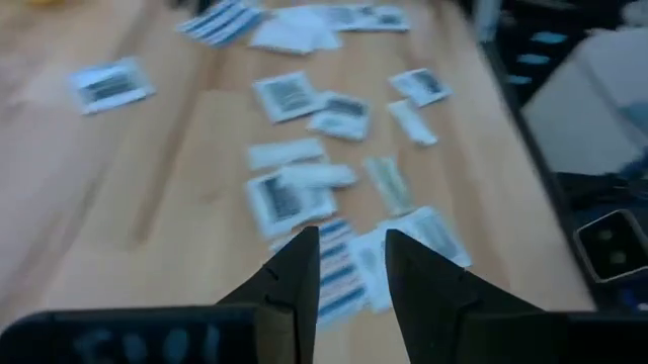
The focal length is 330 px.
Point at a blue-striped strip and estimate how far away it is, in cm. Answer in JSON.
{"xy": [356, 293], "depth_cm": 21.1}
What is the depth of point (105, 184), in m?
0.225
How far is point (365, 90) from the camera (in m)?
0.333
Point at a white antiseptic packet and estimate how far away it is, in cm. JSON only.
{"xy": [287, 94], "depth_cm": 30.7}
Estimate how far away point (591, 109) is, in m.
1.625
